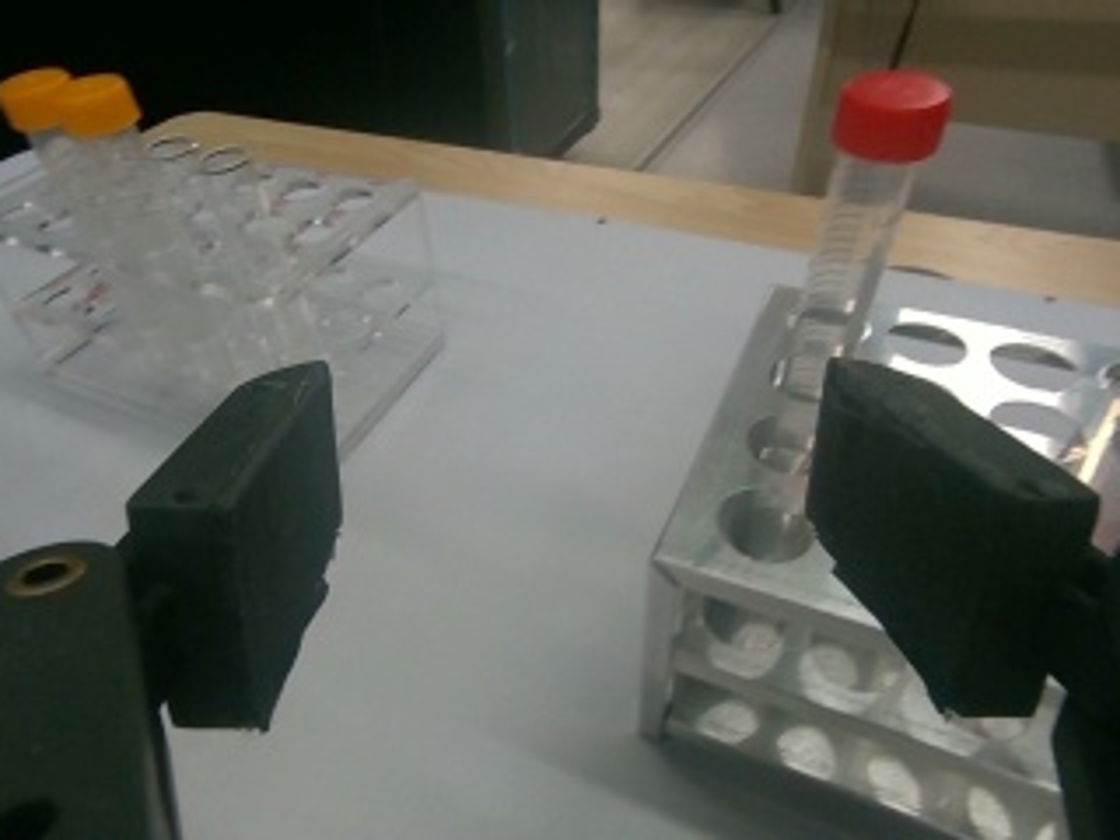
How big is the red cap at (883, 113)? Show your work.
Actual span: about 2.0 cm
Edges: (842, 103), (944, 128)
Apparent span = sqrt((944 - 842)^2 + (128 - 103)^2) = 105 px
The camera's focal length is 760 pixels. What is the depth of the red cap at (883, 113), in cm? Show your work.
Depth = focal length * actual span / apparent span = 760 * 2.0 / 105 = 14.5 cm
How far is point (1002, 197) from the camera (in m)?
1.777
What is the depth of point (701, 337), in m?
0.313
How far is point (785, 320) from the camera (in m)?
0.196
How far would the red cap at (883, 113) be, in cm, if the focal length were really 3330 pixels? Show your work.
Depth = focal length * actual span / apparent span = 3330 * 2.0 / 105 = 63.4 cm
